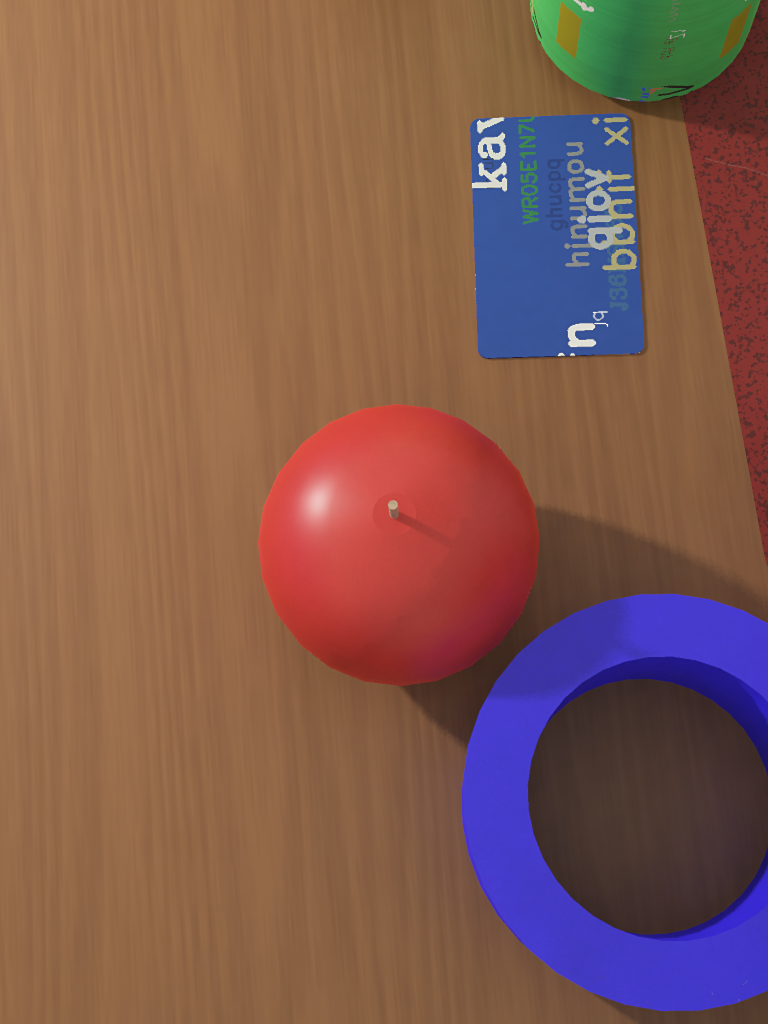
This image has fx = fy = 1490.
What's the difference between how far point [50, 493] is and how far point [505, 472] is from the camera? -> ~2.6 inches
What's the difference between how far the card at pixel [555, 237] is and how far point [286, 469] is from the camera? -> ~2.9 inches
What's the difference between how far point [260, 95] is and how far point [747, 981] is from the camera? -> ~4.8 inches
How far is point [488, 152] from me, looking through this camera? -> ~19.8 inches
